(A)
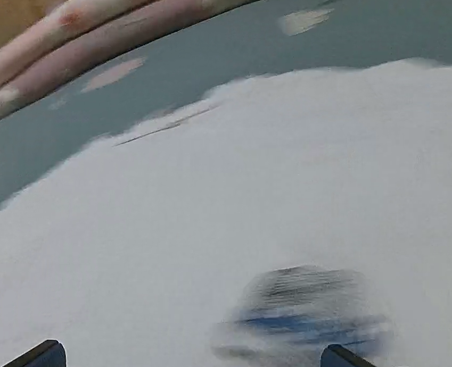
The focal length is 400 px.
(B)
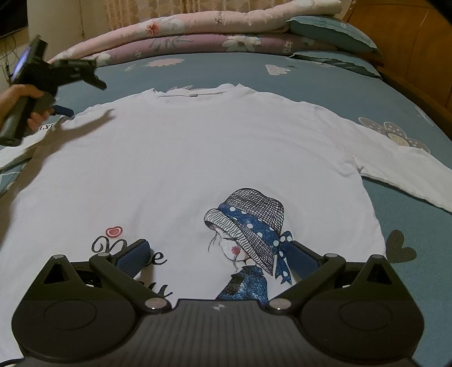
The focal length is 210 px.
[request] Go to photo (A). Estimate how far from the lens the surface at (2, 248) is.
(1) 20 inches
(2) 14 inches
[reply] (2)
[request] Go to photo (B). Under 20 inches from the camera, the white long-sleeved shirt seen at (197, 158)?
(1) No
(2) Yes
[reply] (2)
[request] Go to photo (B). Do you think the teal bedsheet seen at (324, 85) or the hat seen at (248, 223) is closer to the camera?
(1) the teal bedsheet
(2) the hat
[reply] (2)
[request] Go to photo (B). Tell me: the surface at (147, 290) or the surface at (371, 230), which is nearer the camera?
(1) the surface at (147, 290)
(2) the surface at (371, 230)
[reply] (1)
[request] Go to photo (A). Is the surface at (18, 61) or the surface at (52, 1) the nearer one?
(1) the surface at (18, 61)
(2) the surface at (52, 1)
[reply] (1)
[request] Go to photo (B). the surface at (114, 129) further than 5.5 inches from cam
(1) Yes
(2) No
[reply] (1)
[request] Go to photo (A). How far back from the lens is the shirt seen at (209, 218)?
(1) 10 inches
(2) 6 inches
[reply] (1)
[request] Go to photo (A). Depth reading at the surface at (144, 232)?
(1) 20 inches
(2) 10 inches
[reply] (2)
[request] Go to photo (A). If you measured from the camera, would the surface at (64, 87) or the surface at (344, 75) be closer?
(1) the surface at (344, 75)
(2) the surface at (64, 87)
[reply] (1)
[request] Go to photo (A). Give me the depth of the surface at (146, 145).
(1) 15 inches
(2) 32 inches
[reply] (1)
